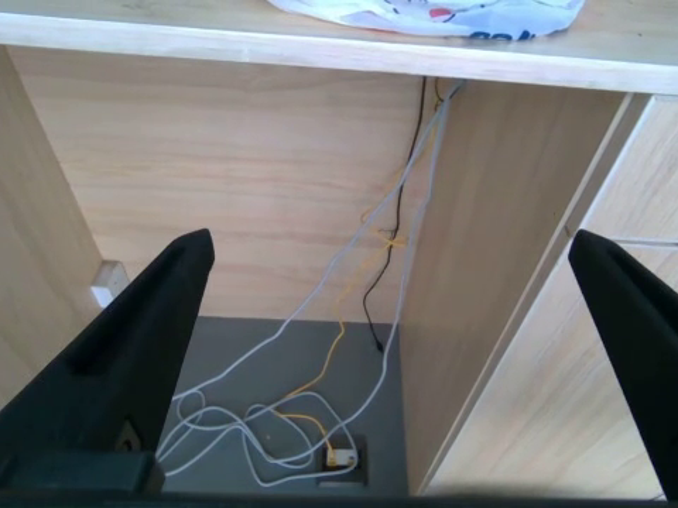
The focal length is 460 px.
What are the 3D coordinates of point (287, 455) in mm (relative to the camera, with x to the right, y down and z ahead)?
(-106, 422, 987)

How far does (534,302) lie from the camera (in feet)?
1.415

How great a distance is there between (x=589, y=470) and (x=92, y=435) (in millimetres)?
867

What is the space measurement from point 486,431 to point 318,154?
51.0 cm

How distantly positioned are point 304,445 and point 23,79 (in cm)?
82.6

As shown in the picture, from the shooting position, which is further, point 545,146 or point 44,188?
point 44,188

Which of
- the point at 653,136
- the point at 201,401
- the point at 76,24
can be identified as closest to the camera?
the point at 76,24

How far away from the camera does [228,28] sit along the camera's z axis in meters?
0.267

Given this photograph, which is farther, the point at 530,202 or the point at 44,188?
the point at 44,188

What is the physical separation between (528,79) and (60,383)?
29.0 cm

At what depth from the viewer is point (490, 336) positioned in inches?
20.54

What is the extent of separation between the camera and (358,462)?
0.975 metres

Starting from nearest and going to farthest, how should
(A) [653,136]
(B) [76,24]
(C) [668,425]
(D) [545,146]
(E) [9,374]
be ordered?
(C) [668,425], (B) [76,24], (A) [653,136], (D) [545,146], (E) [9,374]

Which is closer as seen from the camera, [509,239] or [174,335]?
[174,335]

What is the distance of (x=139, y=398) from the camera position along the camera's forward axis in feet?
0.292

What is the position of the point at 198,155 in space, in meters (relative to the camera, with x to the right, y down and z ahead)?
(-0.241, -0.170, 0.830)

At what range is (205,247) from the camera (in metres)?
0.129

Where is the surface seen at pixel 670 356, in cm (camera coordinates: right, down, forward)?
(6.4, 2.0, 8.7)

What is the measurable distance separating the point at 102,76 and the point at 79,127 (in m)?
0.113

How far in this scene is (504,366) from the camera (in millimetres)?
515

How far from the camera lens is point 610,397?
0.568 metres

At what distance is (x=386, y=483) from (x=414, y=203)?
1.889 ft

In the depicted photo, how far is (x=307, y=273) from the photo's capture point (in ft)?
3.424
